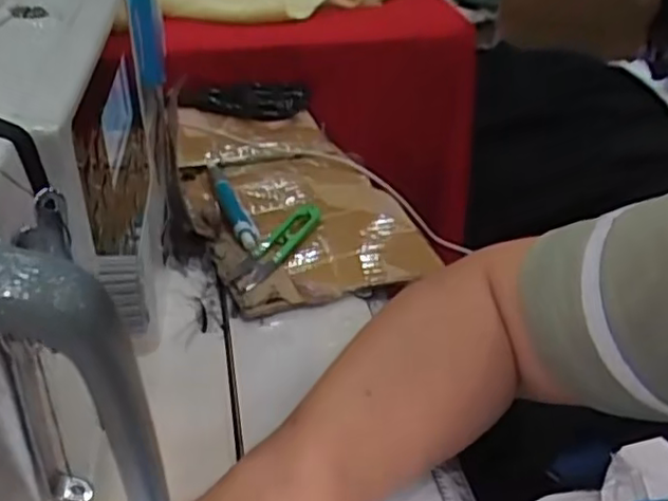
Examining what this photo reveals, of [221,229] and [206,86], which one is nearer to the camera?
[221,229]

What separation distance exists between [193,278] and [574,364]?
9.59 inches

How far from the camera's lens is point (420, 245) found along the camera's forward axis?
1.680ft

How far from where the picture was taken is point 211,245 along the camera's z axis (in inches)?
19.61

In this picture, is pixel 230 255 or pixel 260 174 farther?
pixel 260 174

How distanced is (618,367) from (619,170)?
0.872 meters

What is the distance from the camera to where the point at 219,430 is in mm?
369

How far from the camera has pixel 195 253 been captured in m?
0.495

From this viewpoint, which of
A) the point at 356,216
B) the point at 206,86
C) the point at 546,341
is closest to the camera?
the point at 546,341

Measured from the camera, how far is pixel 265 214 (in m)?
0.538

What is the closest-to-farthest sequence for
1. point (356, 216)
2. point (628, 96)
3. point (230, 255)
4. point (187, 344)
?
point (187, 344) < point (230, 255) < point (356, 216) < point (628, 96)

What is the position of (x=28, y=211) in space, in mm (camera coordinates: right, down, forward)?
(-55, -7, 122)

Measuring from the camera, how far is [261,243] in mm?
491

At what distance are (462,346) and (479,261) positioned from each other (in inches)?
2.85

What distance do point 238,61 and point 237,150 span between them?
0.120m

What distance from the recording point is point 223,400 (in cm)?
38.9

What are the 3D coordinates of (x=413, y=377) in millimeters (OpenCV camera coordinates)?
(37, 60, 333)

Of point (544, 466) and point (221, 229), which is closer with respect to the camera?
point (221, 229)

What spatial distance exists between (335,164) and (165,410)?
289mm

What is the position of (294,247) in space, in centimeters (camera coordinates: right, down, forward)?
(-2.8, -0.2, 48.8)

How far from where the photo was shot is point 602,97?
1.131m

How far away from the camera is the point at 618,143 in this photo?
1119 millimetres

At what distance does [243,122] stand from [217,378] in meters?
0.304
